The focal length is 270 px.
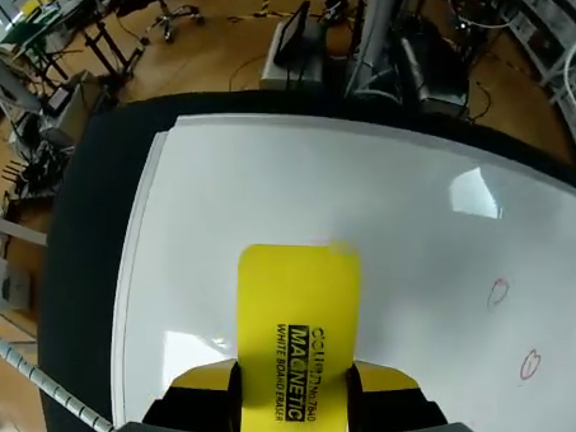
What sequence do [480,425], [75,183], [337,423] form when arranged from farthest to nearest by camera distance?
1. [75,183]
2. [480,425]
3. [337,423]

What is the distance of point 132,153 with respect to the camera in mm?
278

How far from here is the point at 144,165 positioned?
269 mm

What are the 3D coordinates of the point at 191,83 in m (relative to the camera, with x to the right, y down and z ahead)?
(-0.557, -0.787, 1.356)

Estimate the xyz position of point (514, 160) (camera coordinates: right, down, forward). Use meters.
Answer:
(0.286, -0.083, 0.247)

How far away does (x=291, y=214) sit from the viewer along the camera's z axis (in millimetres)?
237

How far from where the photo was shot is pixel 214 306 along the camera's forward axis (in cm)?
21.5

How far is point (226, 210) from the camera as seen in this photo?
0.242 meters

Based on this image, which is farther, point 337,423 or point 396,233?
point 396,233

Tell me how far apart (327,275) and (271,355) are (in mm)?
36

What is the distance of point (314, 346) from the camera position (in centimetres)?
8.7

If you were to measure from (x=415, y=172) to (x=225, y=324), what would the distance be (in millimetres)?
229

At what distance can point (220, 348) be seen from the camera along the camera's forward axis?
20.3 centimetres

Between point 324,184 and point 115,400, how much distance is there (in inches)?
12.30

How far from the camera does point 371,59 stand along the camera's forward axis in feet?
2.855

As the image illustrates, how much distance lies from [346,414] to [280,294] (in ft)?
0.184

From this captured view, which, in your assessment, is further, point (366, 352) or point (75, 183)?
point (75, 183)
